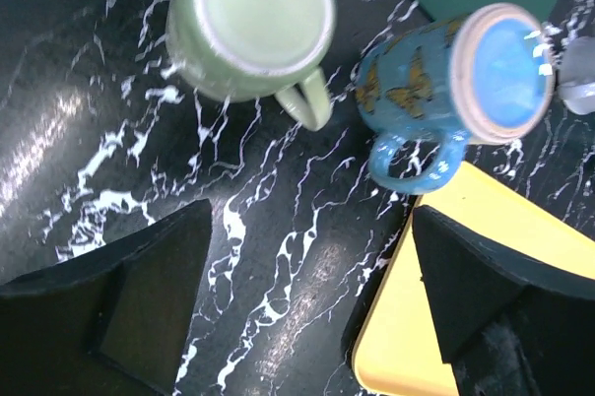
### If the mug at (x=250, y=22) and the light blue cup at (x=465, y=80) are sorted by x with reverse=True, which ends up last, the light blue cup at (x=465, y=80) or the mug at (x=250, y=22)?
the mug

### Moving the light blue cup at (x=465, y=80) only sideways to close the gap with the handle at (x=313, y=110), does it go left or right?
left

